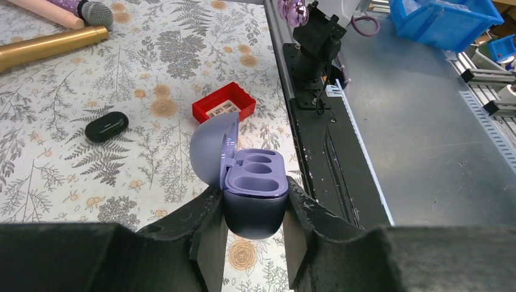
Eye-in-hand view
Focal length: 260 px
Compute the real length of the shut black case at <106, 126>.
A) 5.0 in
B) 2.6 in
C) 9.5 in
B)
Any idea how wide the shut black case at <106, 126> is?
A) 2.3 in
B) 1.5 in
B)
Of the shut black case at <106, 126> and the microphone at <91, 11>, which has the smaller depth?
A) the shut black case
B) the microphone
A)
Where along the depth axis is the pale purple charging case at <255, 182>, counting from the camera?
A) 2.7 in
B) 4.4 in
B)
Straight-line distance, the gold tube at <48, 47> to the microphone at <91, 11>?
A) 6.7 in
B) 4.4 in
B)
